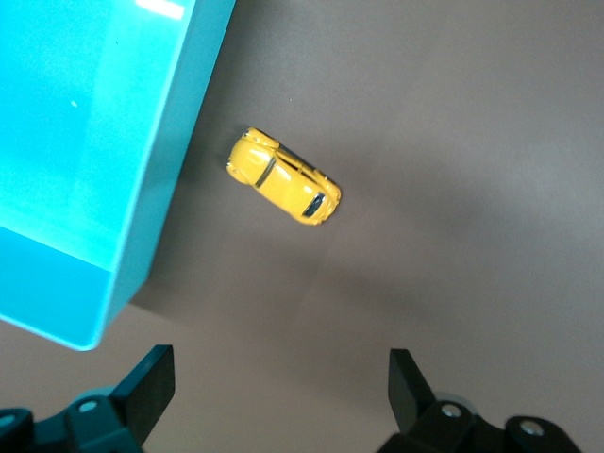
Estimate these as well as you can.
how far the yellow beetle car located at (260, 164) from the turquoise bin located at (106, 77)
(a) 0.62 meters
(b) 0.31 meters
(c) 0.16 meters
c

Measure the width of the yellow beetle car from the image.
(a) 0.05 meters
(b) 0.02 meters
a

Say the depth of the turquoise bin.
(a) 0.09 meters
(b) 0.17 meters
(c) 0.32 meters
c

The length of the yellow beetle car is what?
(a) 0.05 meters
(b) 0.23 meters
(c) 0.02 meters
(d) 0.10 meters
d

